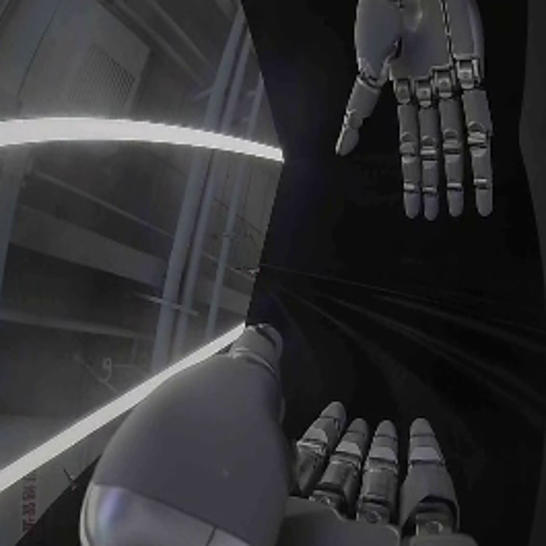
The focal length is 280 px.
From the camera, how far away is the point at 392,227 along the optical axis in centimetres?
127.9

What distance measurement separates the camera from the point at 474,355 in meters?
0.88

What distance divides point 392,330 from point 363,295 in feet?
0.69

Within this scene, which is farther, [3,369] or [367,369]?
[3,369]

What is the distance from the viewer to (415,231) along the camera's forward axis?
121.1cm

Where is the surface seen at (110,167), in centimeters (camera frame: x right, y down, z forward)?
(-132.7, -74.6, 208.7)

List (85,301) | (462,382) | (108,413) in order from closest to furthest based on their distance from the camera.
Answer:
(462,382) < (108,413) < (85,301)

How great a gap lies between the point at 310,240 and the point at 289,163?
0.46m

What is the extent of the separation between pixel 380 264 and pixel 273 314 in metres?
0.55

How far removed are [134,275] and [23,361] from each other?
114.3 cm

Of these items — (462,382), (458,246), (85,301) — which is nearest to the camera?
(462,382)

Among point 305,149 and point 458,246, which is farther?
point 305,149

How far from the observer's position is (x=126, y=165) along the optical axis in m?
2.21

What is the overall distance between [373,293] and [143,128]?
144.5cm

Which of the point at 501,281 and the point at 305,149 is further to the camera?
the point at 305,149

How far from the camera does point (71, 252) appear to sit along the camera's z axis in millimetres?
1880

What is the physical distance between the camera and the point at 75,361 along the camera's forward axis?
198.9 cm

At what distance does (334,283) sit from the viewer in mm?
1361

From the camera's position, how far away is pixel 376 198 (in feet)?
4.49

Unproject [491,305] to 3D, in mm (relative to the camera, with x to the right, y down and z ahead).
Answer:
(874, 70, 943)

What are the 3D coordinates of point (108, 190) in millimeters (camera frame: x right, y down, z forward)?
(-1350, -594, 2100)

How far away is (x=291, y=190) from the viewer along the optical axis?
1.72m

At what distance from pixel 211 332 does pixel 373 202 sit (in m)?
2.14
